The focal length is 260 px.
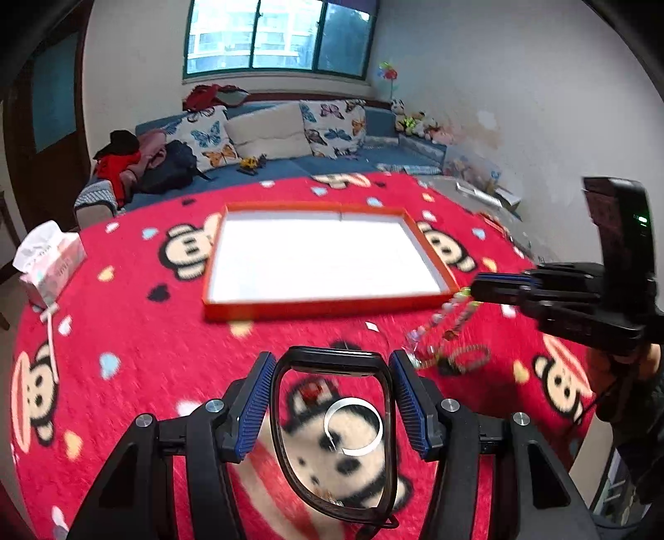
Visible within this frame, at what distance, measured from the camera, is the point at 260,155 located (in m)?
1.416

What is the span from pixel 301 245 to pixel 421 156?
2.090 meters

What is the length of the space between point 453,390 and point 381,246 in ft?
0.769

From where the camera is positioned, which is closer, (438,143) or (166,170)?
(166,170)

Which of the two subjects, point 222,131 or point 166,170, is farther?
point 222,131

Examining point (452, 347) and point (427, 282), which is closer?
point (452, 347)

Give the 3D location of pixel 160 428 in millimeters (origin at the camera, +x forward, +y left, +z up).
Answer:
(60, 57, -46)

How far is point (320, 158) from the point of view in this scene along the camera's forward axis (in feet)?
5.392

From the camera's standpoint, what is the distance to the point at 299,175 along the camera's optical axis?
4.487ft

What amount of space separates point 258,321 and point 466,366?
0.761 ft

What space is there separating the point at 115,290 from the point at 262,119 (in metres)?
1.678

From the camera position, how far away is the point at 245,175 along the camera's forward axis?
128.9 centimetres

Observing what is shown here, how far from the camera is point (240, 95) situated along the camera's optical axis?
140.0 cm

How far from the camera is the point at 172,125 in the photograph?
44.56 inches

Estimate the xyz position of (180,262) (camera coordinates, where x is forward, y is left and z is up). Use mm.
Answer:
(297, 204, 35)

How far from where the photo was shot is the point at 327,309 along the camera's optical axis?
266 millimetres

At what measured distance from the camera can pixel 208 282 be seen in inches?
9.87
